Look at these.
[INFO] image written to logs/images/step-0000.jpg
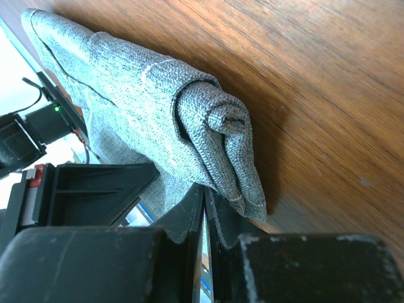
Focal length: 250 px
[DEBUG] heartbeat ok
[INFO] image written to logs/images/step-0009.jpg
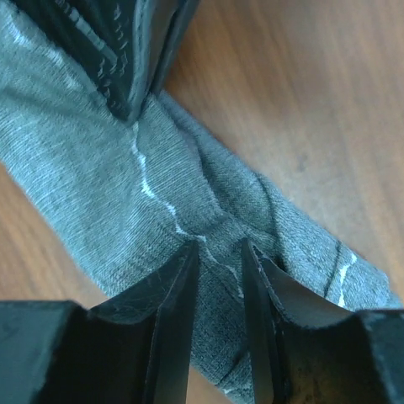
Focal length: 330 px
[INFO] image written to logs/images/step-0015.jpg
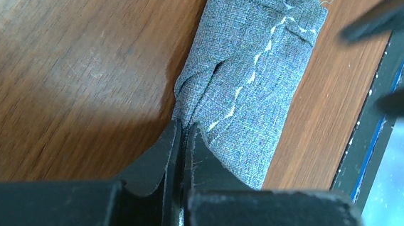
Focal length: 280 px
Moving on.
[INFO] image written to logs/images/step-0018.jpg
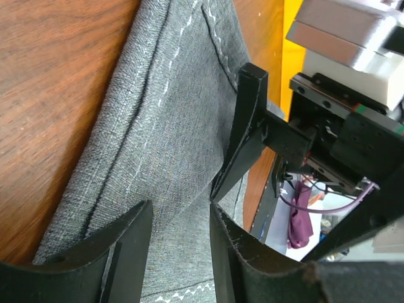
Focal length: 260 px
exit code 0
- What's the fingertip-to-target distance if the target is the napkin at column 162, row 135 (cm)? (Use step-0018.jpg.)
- 4.3 centimeters.
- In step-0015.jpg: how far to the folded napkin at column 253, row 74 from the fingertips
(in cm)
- 4.8 centimeters.
